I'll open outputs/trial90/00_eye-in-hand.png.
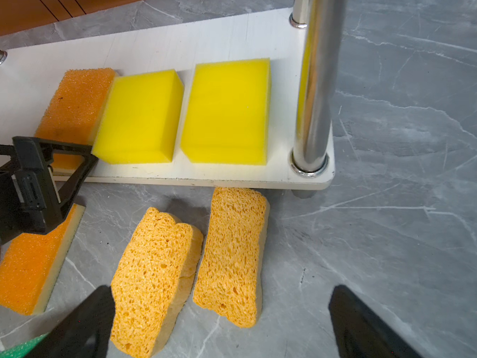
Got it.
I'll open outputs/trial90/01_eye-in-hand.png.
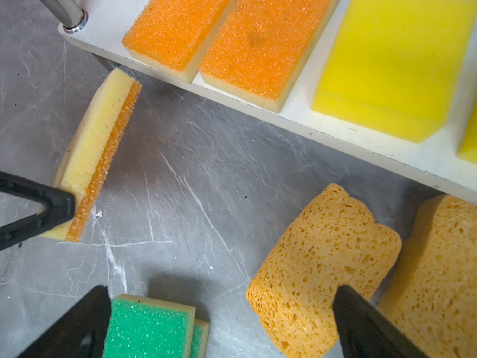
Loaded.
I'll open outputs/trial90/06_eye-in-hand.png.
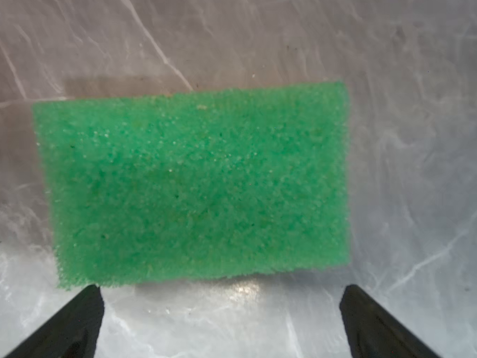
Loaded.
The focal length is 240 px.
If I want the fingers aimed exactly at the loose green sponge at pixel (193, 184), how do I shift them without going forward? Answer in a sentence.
Before approaching the loose green sponge at pixel (193, 184), the arm must first move 0.5 in left and 1.2 in up.
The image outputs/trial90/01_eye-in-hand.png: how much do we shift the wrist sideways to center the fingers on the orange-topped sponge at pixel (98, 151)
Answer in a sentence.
The left/right displacement of the orange-topped sponge at pixel (98, 151) relative to the tool tip is 3.4 in left.
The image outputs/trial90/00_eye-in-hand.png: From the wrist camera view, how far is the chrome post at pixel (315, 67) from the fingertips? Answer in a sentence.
From the fingertips, the distance to the chrome post at pixel (315, 67) comes to 3.8 in.
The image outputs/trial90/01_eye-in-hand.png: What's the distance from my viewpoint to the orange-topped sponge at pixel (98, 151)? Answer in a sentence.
By my estimate, the orange-topped sponge at pixel (98, 151) is 6.6 in from the camera.
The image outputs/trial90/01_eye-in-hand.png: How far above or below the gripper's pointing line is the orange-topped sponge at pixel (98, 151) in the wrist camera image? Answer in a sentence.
In the gripper frame, the vertical correction needed to align with the orange-topped sponge at pixel (98, 151) is 0.7 in up.
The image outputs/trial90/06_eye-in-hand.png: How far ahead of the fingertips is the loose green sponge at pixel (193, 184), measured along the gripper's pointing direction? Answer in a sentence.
The gripper's remaining advance to be level with the loose green sponge at pixel (193, 184) is 1.2 in.
